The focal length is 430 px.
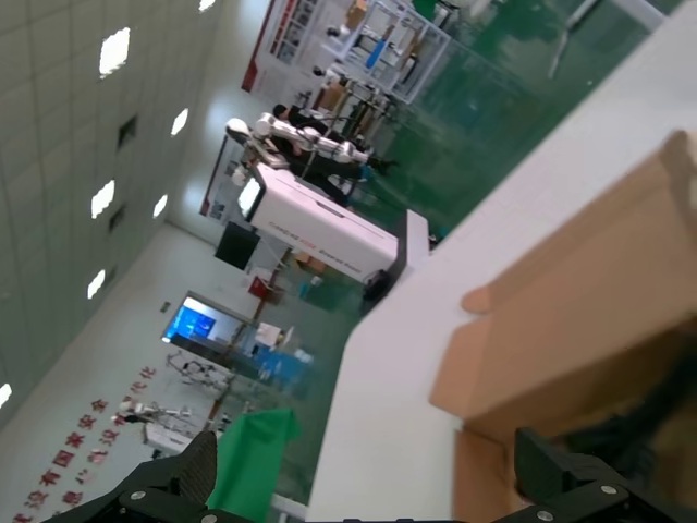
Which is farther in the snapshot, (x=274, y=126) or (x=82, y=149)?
(x=82, y=149)

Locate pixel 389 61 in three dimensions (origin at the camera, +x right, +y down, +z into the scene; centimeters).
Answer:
(54.0, -280.8, 589.9)

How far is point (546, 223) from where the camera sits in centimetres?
51.8

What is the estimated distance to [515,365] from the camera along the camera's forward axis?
38.8 centimetres

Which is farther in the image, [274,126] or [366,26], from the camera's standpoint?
[366,26]

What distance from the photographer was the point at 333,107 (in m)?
6.482

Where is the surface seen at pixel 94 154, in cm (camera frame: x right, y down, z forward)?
(-310.2, -132.7, 511.9)

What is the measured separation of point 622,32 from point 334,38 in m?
4.800

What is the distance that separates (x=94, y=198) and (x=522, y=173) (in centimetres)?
611.5

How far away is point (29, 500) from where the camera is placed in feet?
19.865

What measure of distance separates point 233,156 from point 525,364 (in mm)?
6996

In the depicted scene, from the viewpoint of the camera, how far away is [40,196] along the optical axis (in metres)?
4.611

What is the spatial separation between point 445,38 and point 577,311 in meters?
6.040

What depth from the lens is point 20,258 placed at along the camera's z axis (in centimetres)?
477.3

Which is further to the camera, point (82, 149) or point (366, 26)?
point (366, 26)

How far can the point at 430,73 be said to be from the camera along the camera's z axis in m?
5.562

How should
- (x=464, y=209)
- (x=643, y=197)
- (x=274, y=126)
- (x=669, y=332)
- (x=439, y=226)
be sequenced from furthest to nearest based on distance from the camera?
(x=439, y=226), (x=464, y=209), (x=274, y=126), (x=643, y=197), (x=669, y=332)

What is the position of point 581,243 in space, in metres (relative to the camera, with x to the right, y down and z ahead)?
(0.240, -0.021, 0.441)

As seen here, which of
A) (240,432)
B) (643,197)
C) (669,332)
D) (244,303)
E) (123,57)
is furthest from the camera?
(244,303)

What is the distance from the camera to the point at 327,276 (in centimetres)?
564.8

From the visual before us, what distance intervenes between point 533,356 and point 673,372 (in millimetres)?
117

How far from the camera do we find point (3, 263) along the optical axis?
14.933 feet

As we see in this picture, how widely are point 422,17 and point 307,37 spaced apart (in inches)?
67.45
